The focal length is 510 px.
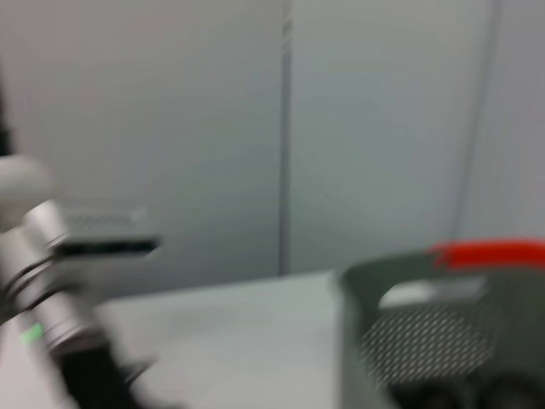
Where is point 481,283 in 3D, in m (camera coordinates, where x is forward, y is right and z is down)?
(0.552, 0.216, 0.080)

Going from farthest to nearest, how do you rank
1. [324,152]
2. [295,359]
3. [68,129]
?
[324,152], [68,129], [295,359]

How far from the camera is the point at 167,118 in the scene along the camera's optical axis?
2.399 ft

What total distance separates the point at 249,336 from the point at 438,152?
435mm

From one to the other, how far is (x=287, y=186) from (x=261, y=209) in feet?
0.189

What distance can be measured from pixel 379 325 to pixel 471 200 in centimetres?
41.3

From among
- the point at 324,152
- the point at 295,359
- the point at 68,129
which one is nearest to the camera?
the point at 295,359

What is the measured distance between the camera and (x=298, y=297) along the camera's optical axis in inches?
28.69

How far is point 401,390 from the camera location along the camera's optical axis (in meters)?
0.549

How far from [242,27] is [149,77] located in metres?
0.142

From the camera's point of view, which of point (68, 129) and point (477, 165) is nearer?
point (68, 129)

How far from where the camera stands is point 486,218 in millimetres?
817

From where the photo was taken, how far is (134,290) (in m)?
0.850

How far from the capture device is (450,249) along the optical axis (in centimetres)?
52.0

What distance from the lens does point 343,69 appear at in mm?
752

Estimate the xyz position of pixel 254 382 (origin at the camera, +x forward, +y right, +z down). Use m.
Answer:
(0.584, -0.026, 0.196)

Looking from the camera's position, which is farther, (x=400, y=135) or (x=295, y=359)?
(x=400, y=135)

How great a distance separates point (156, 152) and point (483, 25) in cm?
51.0

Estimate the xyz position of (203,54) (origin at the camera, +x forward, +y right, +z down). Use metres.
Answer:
(0.700, -0.100, -0.207)

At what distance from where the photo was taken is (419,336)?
55.3 cm

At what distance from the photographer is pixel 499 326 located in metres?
0.563

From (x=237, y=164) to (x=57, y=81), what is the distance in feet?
0.894

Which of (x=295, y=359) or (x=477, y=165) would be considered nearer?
(x=295, y=359)
